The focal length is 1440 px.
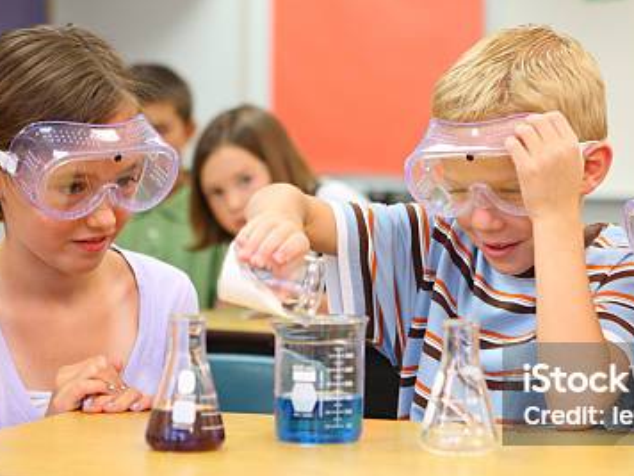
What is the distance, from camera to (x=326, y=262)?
87.7 inches

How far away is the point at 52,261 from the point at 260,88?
461cm

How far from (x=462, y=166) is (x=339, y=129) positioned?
4.61 m

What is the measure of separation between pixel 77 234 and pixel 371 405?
0.74 meters

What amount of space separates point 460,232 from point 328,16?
4502mm

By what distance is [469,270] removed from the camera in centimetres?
217

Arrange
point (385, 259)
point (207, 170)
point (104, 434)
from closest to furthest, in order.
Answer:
1. point (104, 434)
2. point (385, 259)
3. point (207, 170)

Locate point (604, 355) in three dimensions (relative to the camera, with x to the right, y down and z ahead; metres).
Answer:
(0.36, 0.15, 1.77)

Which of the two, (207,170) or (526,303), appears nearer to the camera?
(526,303)

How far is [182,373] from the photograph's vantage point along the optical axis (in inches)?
66.6

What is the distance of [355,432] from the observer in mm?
1726

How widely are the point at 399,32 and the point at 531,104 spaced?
4459 mm

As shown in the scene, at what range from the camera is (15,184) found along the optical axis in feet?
7.13

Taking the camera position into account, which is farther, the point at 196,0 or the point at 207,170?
the point at 196,0

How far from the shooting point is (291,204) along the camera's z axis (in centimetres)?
208

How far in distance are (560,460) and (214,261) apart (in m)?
3.10

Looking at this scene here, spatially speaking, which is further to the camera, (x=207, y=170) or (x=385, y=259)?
(x=207, y=170)

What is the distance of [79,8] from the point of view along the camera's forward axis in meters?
7.17

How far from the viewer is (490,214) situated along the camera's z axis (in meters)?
2.03

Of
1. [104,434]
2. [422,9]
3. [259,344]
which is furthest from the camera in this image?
[422,9]

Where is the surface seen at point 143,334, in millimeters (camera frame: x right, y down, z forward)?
(-270, 150, 2267)

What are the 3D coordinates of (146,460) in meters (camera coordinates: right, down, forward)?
(-0.19, 0.25, 1.61)

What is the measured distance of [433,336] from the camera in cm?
214
